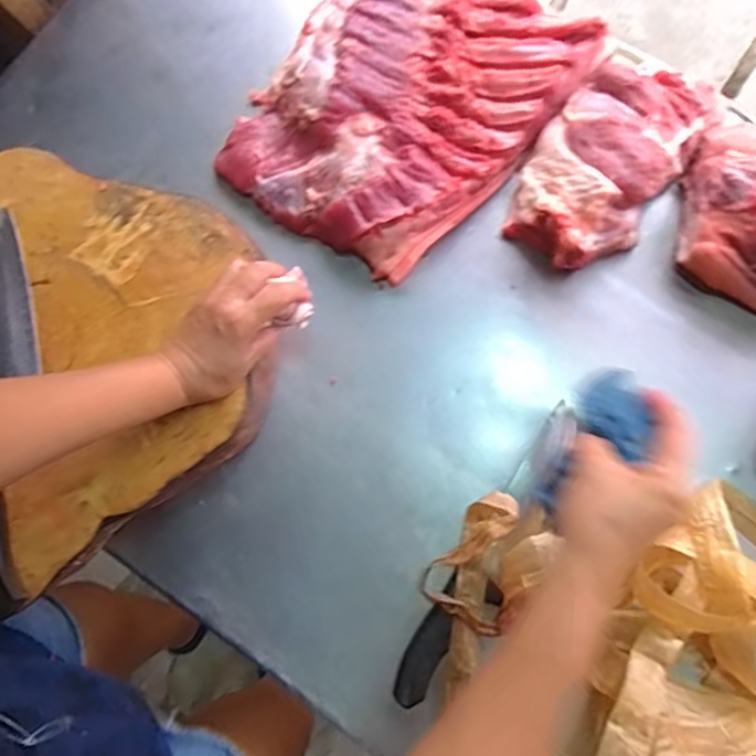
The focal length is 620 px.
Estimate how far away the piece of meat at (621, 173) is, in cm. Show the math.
Endpoints: (676, 72), (549, 264)
True size ≈ 24.5 cm
Size in pixels = sqrt((676 - 549)^2 + (264 - 72)^2) = 230 px
Depth = focal length * true size / size in pixels = 620 * 24.5 / 230 = 66.0 cm
